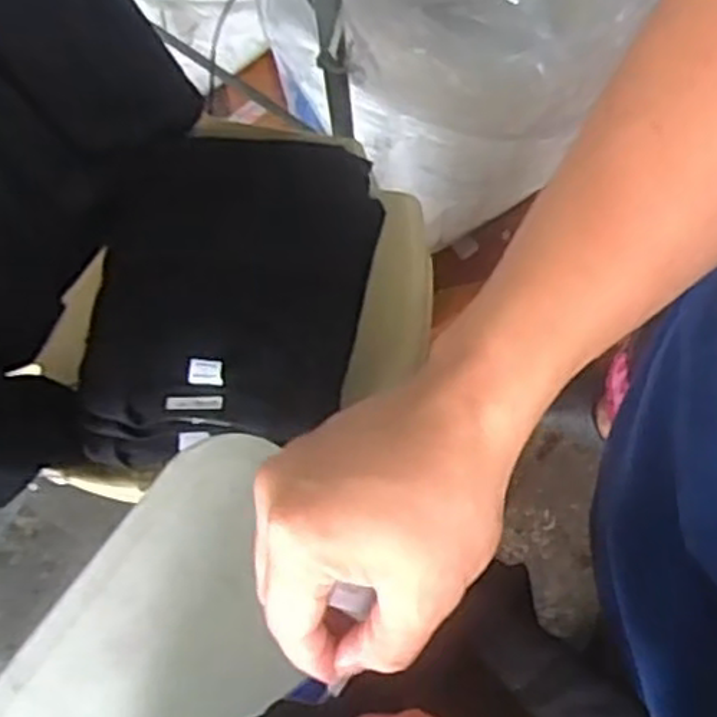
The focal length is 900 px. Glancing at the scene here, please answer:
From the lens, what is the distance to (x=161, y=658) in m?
0.49

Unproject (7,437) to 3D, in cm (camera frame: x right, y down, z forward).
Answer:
(-29.3, 6.9, 79.9)

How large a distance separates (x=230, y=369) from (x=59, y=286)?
9.88 inches

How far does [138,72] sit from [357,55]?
0.690ft

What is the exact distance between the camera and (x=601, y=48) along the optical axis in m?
0.93

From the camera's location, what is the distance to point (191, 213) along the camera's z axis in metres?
0.86

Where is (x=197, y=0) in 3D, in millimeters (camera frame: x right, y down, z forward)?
(-238, -541, 1446)

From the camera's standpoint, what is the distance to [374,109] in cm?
117.1

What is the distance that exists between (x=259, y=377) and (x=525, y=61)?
444 millimetres

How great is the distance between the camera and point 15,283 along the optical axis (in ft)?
2.89

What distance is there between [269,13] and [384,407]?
3.266 ft

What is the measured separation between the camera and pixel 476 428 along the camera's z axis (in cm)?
30.3

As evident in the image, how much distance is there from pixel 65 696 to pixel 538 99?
74.9 cm

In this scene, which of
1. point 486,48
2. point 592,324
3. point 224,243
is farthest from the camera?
point 486,48

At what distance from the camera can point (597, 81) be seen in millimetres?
948

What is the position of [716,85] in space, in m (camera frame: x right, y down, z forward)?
(0.117, -0.089, 0.289)

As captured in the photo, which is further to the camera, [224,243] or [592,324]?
[224,243]

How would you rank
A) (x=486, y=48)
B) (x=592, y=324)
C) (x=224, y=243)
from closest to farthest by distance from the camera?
(x=592, y=324) → (x=224, y=243) → (x=486, y=48)

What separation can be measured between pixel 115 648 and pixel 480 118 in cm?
71.6

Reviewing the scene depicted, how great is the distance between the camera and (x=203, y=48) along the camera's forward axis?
1.49 meters

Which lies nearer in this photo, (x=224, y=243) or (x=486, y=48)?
(x=224, y=243)

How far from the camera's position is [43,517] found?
4.298 feet
